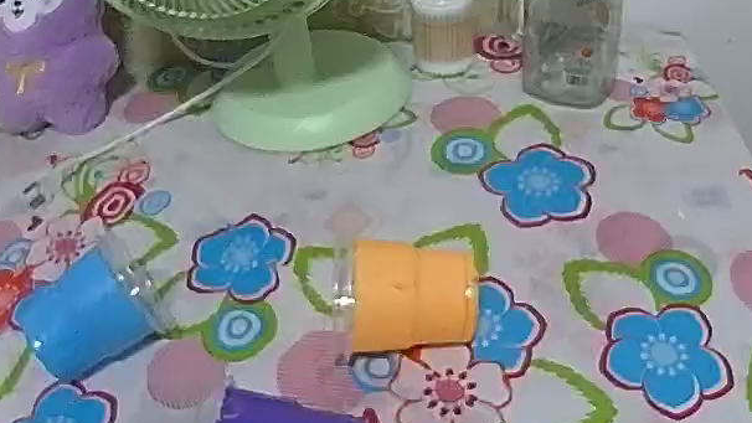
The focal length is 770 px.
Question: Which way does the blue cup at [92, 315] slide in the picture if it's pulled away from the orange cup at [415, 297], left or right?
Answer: left

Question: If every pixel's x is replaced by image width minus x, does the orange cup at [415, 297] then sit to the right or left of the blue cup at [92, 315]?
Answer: left

